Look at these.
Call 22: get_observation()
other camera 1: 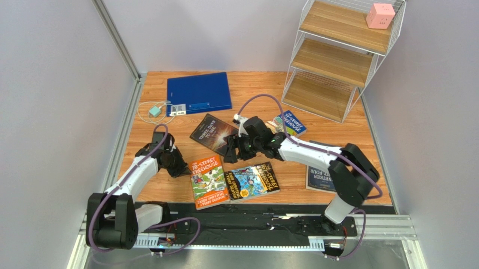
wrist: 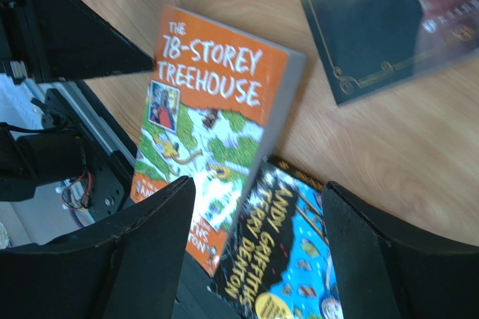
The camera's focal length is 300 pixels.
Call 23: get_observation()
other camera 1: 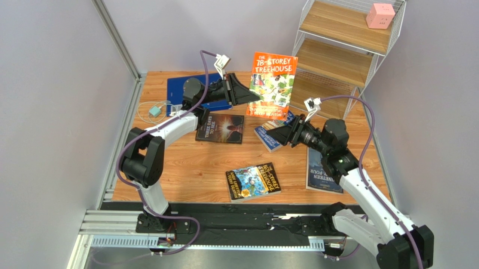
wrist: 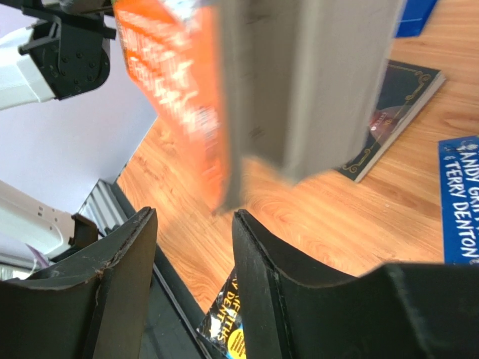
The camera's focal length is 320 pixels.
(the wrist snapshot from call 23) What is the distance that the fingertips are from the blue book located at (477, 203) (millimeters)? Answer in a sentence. The blue book located at (477, 203) sits 268mm from the gripper's fingertips.
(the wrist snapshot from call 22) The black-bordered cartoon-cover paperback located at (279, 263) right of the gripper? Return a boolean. True
